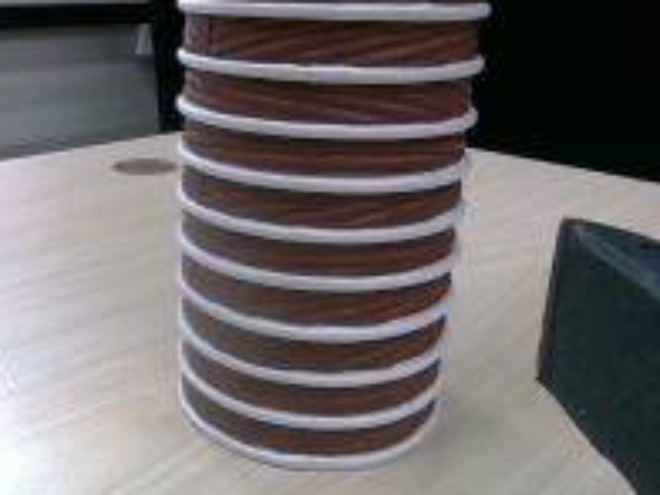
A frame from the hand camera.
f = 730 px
How far into the scene is the point at 516,338, counting from the camera? (Unit: centimeters) Roughly is fine. Return JSON. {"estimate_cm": 31}
Estimate depth: the point at 500,109. (Unit: centimeters) Roughly is fine. Return JSON. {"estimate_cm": 89}
If I'm looking through this camera, how far away is the point at 375,361? (Unit: centimeters) Roughly is fine. Return JSON. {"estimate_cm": 21}
closer one? the point at 469,335 / the point at 405,355
Return JSON. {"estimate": "point at 405,355"}
Give me the depth of the point at 358,446. (Unit: centimeters) Roughly is fine. Return JSON. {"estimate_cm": 22}
